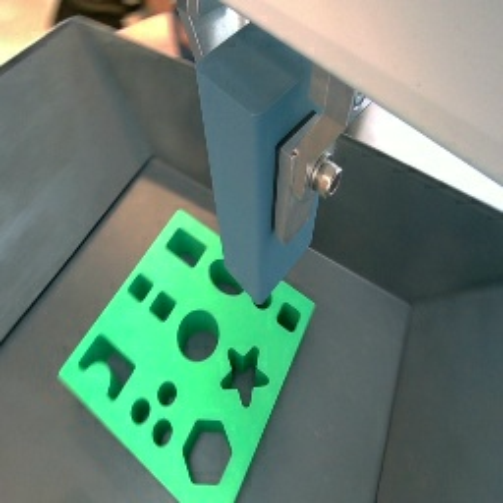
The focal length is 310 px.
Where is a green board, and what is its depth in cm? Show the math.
Location: (181, 366)
Edge pixels: (108, 303), (268, 417)
Size in the image = sqrt((268 - 108)^2 + (417 - 303)^2) = 196 px
Actual size: about 22.9 cm
Depth = focal length * actual size / size in the image = 310 * 22.9 / 196 = 36.2 cm
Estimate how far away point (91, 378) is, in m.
0.357
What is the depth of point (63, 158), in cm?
48.5
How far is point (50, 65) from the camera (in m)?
0.483
